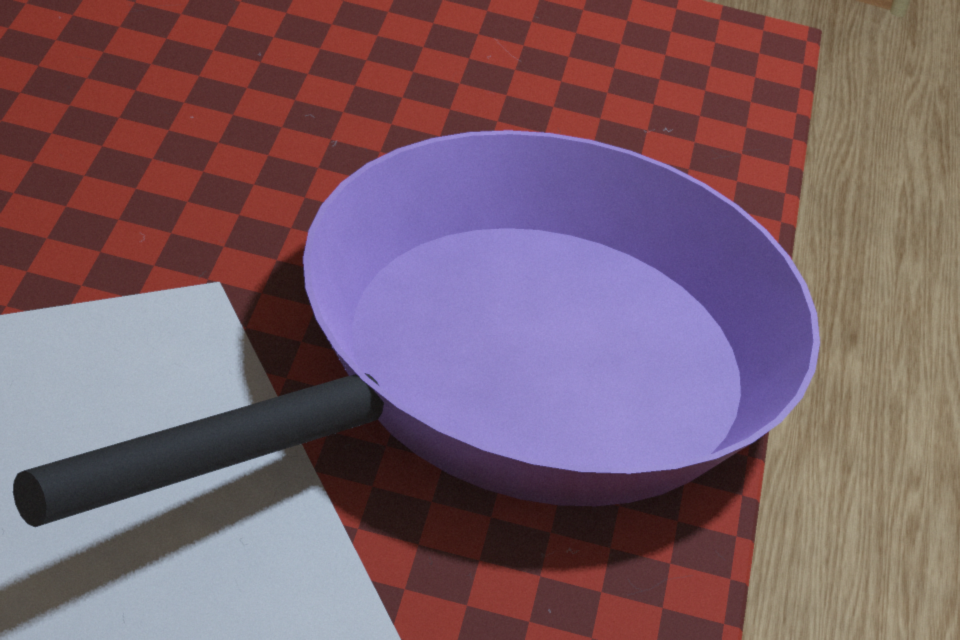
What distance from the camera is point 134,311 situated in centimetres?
96.8

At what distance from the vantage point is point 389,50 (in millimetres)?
1168

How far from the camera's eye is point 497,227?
1.055m

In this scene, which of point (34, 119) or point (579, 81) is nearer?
point (34, 119)

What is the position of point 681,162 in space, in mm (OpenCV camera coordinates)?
(109, -85, 1132)

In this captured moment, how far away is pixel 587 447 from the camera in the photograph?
37.18 inches

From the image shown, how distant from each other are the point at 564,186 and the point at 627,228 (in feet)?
0.125

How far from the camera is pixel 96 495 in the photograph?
0.793 m

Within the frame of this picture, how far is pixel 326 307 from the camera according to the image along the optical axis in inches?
37.25

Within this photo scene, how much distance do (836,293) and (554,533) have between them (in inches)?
51.83

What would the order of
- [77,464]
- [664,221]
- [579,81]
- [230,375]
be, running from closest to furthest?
[77,464]
[230,375]
[664,221]
[579,81]

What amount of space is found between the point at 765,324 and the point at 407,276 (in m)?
0.173

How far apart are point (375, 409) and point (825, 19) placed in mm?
1805

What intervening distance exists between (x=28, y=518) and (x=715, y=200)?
0.402 meters

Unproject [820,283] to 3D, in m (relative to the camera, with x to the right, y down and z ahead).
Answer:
(0.354, -0.038, 2.181)

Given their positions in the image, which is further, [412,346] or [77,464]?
[412,346]

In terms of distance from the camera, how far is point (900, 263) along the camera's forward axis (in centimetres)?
223.0

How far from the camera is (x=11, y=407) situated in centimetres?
90.8

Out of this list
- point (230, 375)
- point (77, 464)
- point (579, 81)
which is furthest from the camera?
point (579, 81)

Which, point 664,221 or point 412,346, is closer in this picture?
point 412,346

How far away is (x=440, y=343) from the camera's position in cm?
98.2

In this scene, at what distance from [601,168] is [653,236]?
0.043 meters

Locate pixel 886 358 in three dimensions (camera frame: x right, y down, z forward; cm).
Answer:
(40.8, 3.9, 210.5)
